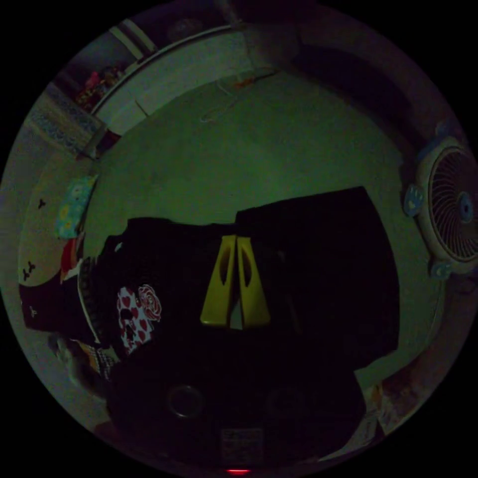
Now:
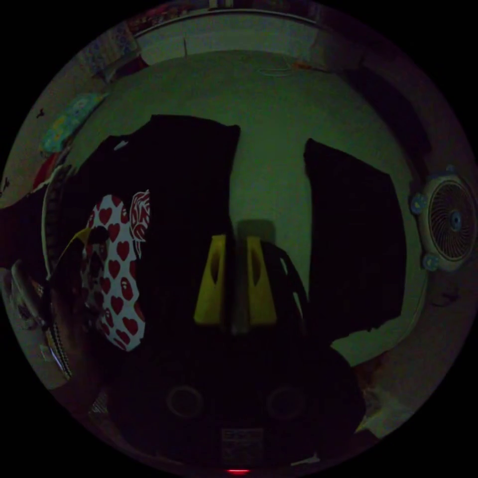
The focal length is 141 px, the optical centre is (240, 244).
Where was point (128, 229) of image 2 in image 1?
[142, 311]
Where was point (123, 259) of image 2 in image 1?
[145, 330]
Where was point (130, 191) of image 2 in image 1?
[136, 285]
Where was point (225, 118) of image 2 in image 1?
[174, 210]
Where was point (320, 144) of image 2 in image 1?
[249, 212]
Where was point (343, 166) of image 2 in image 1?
[278, 226]
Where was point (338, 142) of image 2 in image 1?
[278, 187]
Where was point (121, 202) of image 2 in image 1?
[133, 293]
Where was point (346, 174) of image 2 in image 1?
[283, 234]
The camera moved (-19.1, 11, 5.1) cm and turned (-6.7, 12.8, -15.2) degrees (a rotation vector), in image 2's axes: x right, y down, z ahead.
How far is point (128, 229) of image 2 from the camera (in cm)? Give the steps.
In image 1: (142, 311)
Lens distortion: too large to triangulate
Depth by eye ≈ 23.9 cm
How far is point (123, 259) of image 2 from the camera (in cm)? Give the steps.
In image 1: (145, 330)
Lens distortion: too large to triangulate
Depth by eye ≈ 23.4 cm
